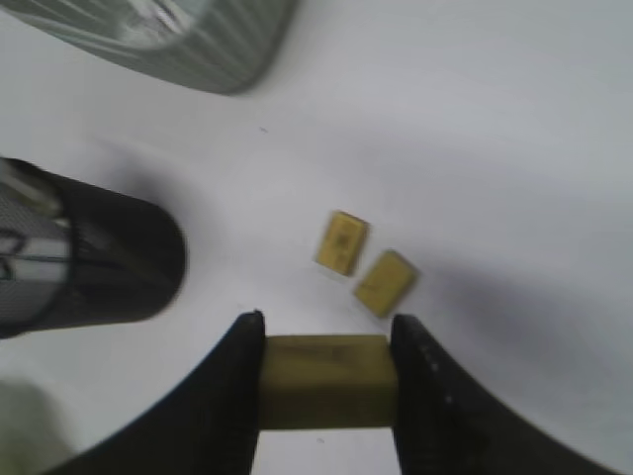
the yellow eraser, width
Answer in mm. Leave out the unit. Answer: 20
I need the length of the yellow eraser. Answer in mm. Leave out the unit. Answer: 28
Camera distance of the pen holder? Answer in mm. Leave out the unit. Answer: 229
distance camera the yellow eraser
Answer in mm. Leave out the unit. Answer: 101
